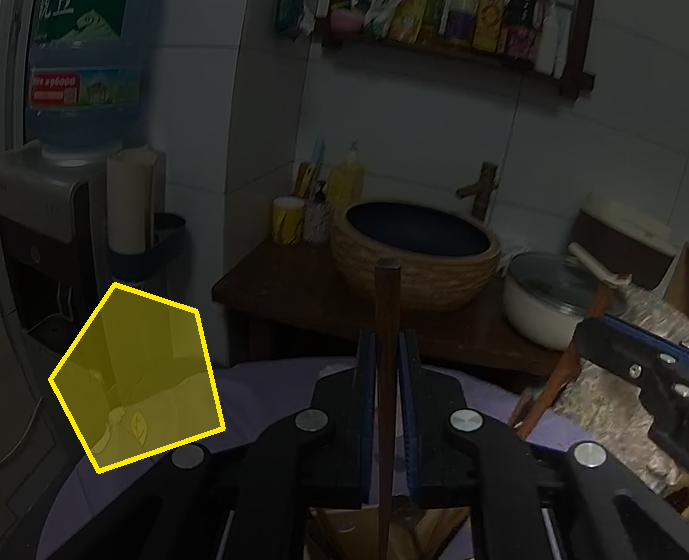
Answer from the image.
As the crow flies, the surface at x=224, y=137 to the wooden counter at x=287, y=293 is 34.1 cm.
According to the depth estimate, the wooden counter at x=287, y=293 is 83.9 cm from the camera.
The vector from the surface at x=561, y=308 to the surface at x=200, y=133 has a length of 78.0 cm.
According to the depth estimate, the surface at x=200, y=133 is 74.2 cm from the camera.
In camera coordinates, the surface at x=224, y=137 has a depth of 73.5 cm.
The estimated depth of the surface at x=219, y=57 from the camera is 66.5 cm.
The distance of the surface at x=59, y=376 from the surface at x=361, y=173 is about 95.2 cm.
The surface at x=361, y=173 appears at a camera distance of 106.7 cm.
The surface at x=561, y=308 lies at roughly 66.7 cm from the camera.
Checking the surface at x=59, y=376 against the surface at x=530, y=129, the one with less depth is the surface at x=59, y=376.
